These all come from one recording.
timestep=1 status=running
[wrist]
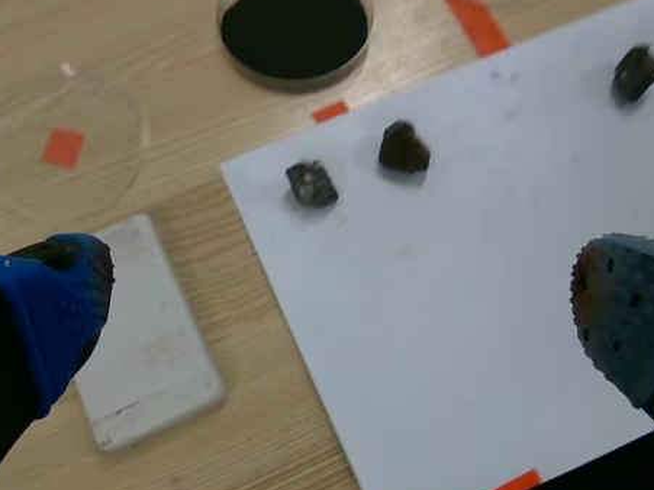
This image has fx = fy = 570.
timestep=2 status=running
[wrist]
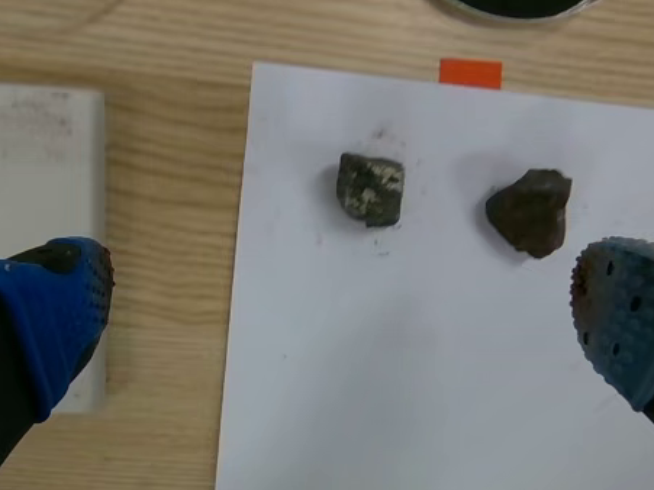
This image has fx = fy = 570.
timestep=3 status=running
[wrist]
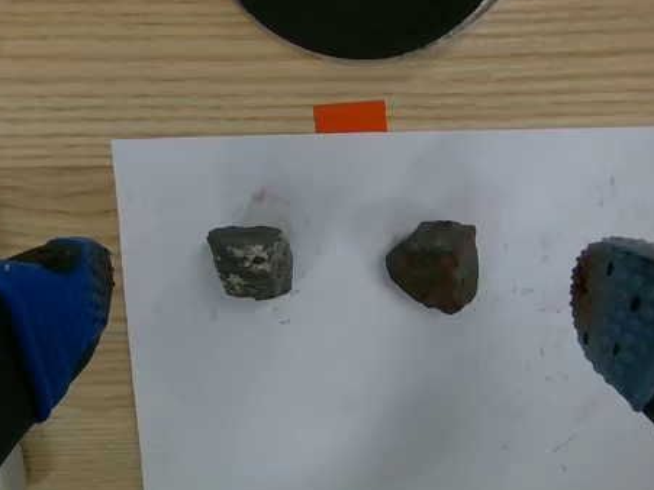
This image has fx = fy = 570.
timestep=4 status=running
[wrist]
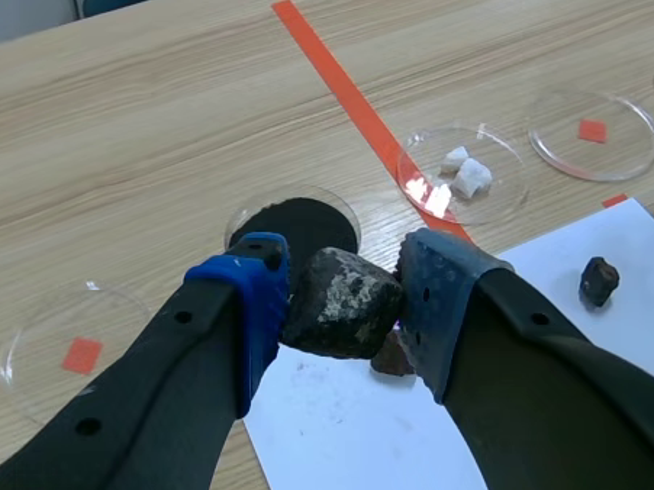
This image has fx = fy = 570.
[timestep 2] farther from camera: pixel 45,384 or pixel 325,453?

Pixel 325,453.

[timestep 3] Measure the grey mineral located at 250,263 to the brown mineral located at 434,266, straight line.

Approximately 48 mm.

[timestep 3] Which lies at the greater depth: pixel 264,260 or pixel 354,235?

Pixel 354,235.

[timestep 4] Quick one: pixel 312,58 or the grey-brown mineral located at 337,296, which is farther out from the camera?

Pixel 312,58.

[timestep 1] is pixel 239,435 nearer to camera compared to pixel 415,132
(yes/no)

Yes.

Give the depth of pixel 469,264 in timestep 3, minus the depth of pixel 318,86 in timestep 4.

-317 mm.

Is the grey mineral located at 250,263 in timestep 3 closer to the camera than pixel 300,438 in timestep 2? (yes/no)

Yes.

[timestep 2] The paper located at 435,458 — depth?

Approximately 204 mm.

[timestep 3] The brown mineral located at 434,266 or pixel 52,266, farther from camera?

The brown mineral located at 434,266.

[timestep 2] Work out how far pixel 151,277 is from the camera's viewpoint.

Approximately 184 mm.

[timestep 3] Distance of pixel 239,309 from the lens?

Approximately 172 mm.

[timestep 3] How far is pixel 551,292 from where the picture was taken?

Approximately 174 mm.

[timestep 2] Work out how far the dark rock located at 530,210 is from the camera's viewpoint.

Approximately 175 mm.

